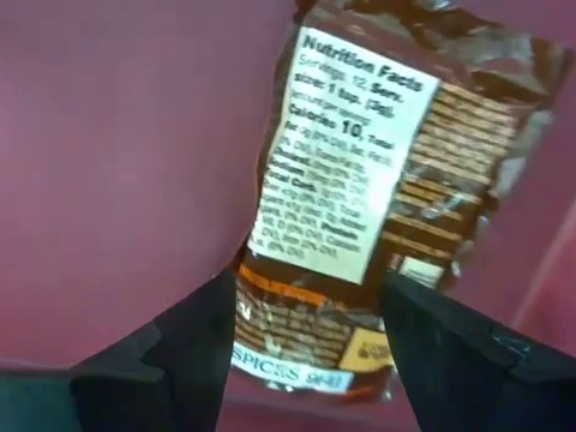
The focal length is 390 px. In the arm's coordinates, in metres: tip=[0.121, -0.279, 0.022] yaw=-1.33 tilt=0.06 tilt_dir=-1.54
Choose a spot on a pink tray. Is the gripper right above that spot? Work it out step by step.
Pink tray: at (67, 180)
Where the gripper would land: (307, 277)
Gap right in the image: about -0.073 m
Gap up in the image: about 0.025 m
Image right, in the arm's axes = (cos(yaw), sin(yaw)) = (cos(-1.33), sin(-1.33)) = (0.238, -0.971)
Image up, in the arm's axes = (-sin(yaw), cos(yaw)) = (0.971, 0.238)
Move = gap right * image right + gap up * image up = -0.073 * (0.238, -0.971) + 0.025 * (0.971, 0.238) = (0.007, 0.077) m
Goal = tip + move = (0.121, -0.279) + (0.007, 0.077) = (0.128, -0.202) m
Length of the move = sqrt(0.007^2 + 0.077^2) = 0.077 m
Lined up (within 0.02 m)? 0.077 >= 0.02, so no
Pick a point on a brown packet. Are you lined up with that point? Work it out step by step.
Brown packet: at (349, 180)
Where the gripper would land: (307, 277)
Gap right in the image: about 0.012 m
Gap up in the image: about 0.028 m
Image right, in the arm's axes = (cos(yaw), sin(yaw)) = (cos(-1.33), sin(-1.33)) = (0.238, -0.971)
Image up, in the arm's axes = (-sin(yaw), cos(yaw)) = (0.971, 0.238)
Move = gap right * image right + gap up * image up = 0.012 * (0.238, -0.971) + 0.028 * (0.971, 0.238) = (0.030, -0.005) m
Goal = tip + move = (0.121, -0.279) + (0.030, -0.005) = (0.151, -0.284) m
Length of the move = sqrt(0.030^2 + (-0.005)^2) = 0.030 m
Lined up (within 0.02 m)? 0.030 >= 0.02, so no
